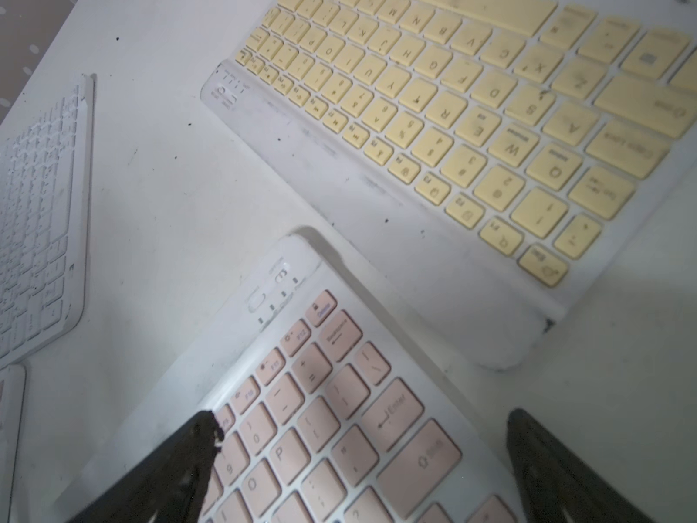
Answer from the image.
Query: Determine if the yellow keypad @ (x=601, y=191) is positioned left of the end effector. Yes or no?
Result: No.
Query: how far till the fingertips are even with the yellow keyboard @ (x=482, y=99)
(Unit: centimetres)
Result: About 7.6 cm.
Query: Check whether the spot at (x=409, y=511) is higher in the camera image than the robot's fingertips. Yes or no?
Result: No.
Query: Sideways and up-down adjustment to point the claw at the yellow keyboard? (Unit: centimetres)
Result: Right 5.0 cm, up 8.8 cm.
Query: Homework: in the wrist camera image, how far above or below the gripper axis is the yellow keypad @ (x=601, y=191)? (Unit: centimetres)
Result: Up 6.2 cm.
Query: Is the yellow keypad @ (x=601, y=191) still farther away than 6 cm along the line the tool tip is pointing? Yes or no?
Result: No.
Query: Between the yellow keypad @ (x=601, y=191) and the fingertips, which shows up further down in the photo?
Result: The fingertips.
